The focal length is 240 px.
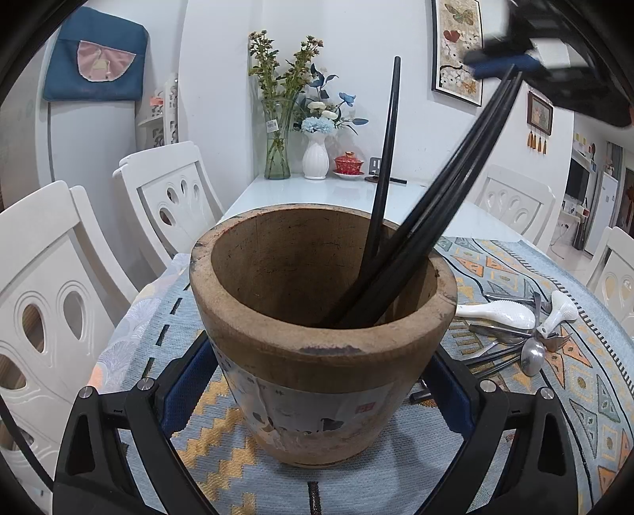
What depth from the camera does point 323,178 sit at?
0.840m

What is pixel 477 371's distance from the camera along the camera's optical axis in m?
0.165

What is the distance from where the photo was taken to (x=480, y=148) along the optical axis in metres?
0.070

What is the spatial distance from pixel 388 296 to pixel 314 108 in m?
0.843

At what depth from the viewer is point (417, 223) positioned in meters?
0.087

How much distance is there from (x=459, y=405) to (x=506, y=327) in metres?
0.217

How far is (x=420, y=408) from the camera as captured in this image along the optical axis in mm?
144

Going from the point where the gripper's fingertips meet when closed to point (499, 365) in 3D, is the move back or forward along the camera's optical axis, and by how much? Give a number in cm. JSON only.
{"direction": "forward", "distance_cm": 3.6}

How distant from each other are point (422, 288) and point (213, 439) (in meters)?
0.153

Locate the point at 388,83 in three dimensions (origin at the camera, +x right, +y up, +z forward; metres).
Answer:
(0.291, 0.717, 0.723)

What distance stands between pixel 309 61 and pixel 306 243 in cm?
90.9

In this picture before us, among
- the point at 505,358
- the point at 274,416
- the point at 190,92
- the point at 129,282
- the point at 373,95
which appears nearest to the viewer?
the point at 274,416

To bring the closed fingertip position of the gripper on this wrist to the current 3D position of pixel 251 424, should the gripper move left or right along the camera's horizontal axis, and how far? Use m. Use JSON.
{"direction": "left", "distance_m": 0.029}

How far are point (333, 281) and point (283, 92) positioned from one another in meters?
0.858

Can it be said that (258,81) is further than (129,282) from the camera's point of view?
Yes

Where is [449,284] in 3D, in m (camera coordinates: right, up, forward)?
(0.046, -0.006, 0.073)

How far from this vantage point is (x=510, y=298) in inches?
9.66

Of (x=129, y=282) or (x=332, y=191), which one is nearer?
(x=129, y=282)

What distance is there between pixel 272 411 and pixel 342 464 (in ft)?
0.301

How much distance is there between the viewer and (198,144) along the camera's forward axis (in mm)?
671

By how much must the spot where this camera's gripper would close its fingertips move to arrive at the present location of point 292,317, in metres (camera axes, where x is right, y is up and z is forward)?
(-0.013, 0.004, 0.014)

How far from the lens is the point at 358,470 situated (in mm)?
108

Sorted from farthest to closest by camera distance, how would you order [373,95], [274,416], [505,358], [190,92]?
[373,95] → [190,92] → [505,358] → [274,416]

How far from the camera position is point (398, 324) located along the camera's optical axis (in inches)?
2.28

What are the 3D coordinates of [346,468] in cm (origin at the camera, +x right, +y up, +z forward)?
(2.0, -12.3, 10.9)

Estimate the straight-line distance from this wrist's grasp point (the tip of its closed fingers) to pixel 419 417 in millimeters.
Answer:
105
